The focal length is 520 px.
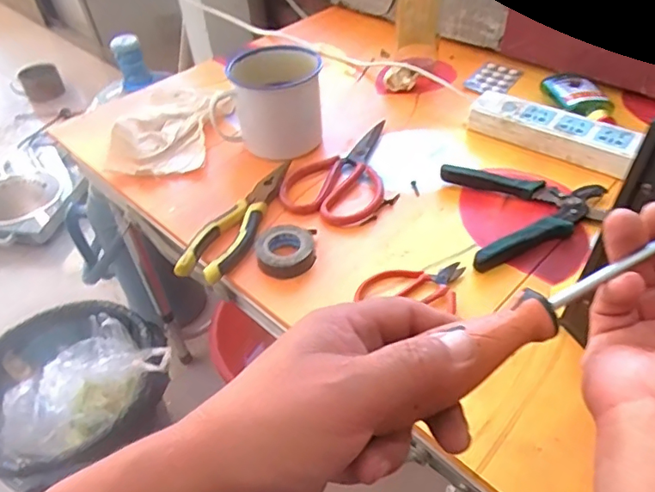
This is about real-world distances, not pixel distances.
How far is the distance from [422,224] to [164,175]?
0.967ft

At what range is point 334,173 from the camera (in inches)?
22.36

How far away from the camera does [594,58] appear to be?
0.67 metres

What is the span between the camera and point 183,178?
587 mm

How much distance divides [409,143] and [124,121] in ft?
1.10

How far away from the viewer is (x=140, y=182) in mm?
581

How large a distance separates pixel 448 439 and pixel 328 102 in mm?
522

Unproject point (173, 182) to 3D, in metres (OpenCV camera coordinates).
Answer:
(-0.174, -0.071, 0.584)

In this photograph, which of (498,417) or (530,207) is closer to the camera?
(498,417)

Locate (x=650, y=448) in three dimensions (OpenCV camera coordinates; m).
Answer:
(0.122, 0.077, 0.196)

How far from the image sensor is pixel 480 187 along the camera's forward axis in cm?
53.9

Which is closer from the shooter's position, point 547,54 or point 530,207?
point 530,207

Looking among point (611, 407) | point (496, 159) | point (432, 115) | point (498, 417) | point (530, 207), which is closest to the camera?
point (611, 407)

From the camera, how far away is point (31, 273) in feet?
4.29

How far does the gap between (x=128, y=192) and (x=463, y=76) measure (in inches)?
18.62

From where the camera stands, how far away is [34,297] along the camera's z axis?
1.35 m

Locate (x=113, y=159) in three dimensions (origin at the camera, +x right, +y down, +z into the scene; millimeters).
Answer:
(-246, -99, 593)

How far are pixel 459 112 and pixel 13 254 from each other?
1.12 metres

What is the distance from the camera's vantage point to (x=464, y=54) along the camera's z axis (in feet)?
2.50

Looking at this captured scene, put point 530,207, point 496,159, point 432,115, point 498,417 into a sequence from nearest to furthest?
point 498,417, point 530,207, point 496,159, point 432,115

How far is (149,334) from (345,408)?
2.218ft

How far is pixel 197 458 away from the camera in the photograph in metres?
0.20

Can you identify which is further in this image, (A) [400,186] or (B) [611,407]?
(A) [400,186]
